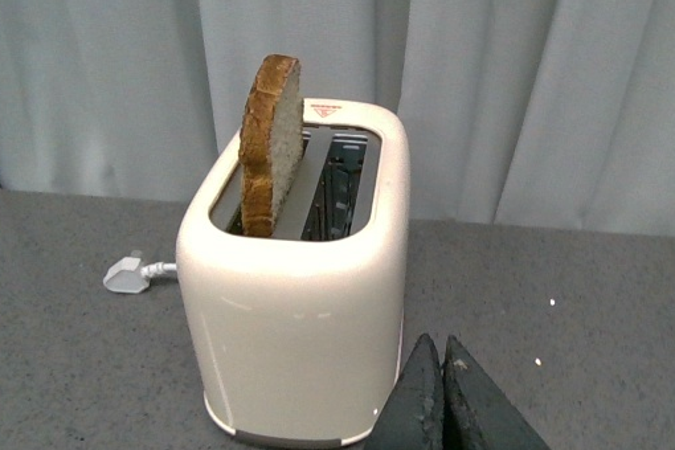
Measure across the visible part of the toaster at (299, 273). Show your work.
Actual span ≈ 12.2 cm
Opposite edges: (177, 267), (403, 279)
Span in the image = √((403 - 177)² + (279 - 267)²) = 226 px
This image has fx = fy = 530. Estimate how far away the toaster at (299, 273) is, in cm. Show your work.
Distance from the camera = focal length · actual span / span in the image = 530 · 12.2 / 226 = 28.6 cm
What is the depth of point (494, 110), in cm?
52.2
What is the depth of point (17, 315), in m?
0.448
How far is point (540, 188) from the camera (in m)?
0.557
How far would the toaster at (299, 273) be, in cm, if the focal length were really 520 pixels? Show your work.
Distance from the camera = focal length · actual span / span in the image = 520 · 12.2 / 226 = 28.1 cm
